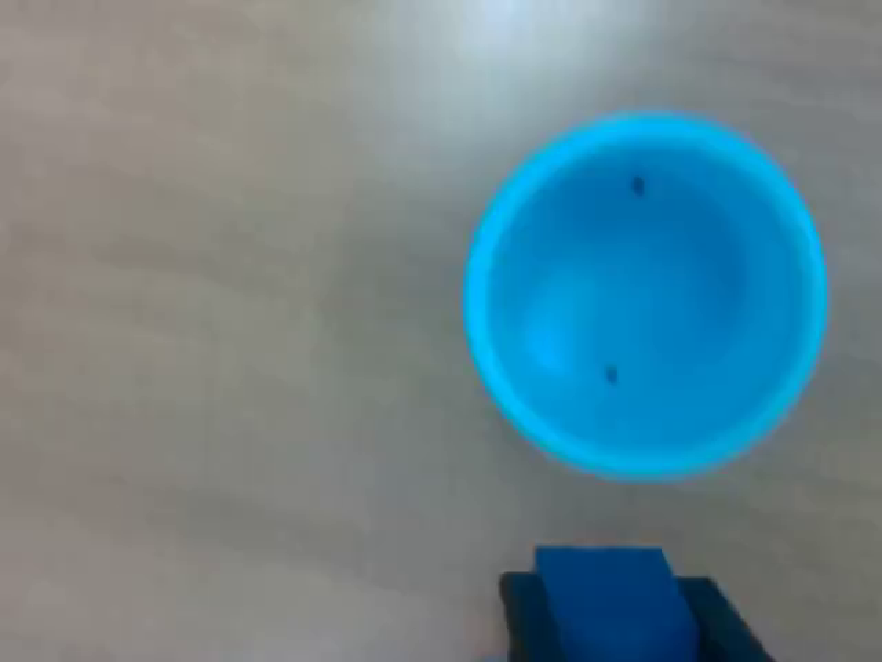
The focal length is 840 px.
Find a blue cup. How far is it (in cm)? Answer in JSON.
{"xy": [644, 304], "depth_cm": 30.5}
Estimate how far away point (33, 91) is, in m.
0.337
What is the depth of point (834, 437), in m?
0.307
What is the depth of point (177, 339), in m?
0.342
